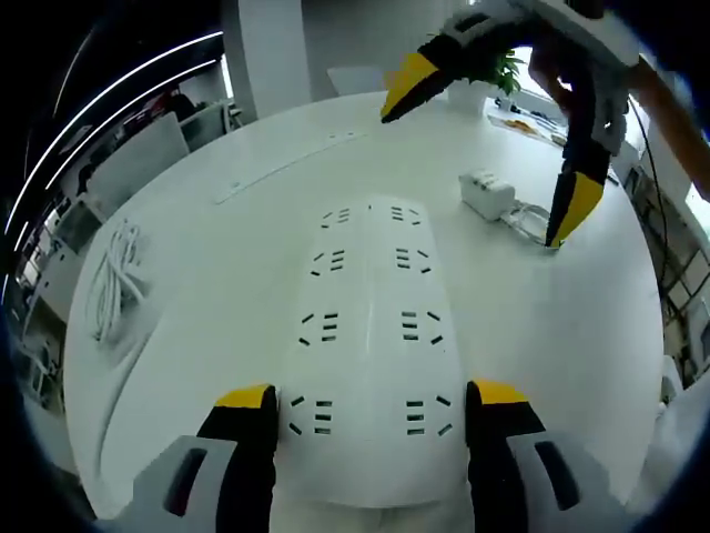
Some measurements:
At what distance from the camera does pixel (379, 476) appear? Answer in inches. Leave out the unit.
2.7

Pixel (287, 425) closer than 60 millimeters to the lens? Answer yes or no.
no

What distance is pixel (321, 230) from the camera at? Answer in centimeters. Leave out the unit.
15.9

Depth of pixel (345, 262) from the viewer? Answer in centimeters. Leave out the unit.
13.6

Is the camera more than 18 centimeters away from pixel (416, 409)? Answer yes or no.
no

